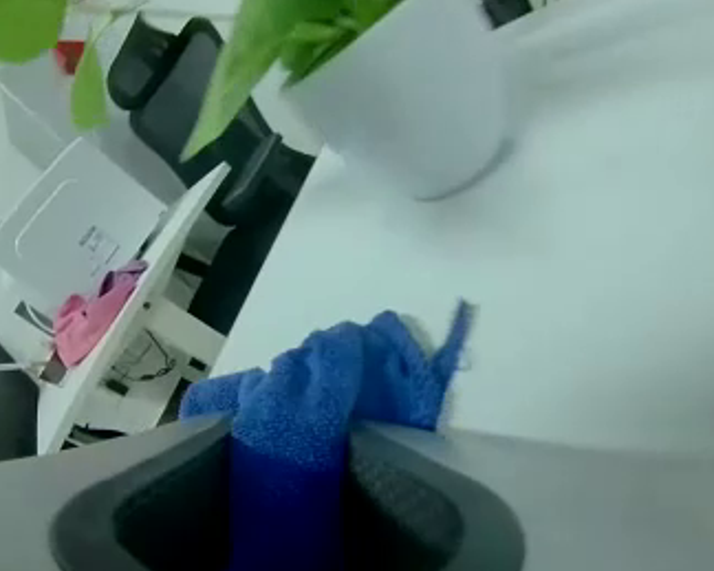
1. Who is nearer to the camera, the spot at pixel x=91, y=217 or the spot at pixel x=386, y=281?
spot at pixel x=386, y=281
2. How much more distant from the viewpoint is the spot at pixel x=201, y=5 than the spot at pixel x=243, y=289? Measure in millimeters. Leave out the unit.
682
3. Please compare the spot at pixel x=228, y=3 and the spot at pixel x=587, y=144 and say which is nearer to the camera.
spot at pixel x=587, y=144
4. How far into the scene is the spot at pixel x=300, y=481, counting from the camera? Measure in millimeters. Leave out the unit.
86
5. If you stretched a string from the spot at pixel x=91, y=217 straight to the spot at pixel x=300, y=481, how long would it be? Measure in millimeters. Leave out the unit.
675
